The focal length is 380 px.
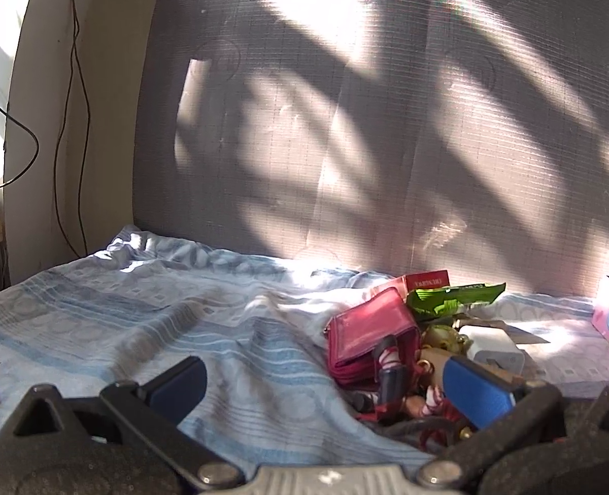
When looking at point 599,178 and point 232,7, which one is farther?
point 232,7

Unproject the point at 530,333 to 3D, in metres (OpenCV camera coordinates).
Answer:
(0.261, 0.097, 0.375)

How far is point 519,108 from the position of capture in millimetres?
420

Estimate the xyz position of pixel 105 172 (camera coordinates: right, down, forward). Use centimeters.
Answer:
(-33.3, -12.9, 56.2)

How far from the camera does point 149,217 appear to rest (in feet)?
1.86

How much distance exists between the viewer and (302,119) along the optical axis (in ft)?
1.61

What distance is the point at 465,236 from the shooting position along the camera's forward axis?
47.4 cm

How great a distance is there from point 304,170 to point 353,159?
68 mm

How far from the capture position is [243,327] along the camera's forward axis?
321 mm

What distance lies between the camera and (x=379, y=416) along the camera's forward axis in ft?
0.67

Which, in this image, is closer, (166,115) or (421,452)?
(421,452)

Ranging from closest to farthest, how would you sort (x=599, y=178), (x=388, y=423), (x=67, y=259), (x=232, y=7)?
(x=388, y=423), (x=599, y=178), (x=232, y=7), (x=67, y=259)

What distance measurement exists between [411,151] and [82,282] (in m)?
0.45

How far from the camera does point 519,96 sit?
416mm

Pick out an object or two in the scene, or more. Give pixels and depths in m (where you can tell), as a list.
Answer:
- pink wallet (368, 334): 0.274 m
- blue bedsheet (117, 308): 0.347 m
- white block (496, 347): 0.277 m
- red box (430, 279)
- grey board (397, 100): 0.458 m
- green packet (452, 298): 0.310 m

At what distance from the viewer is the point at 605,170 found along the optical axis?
40.5cm

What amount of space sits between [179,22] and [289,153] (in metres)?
0.29

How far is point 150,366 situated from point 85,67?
0.56 m
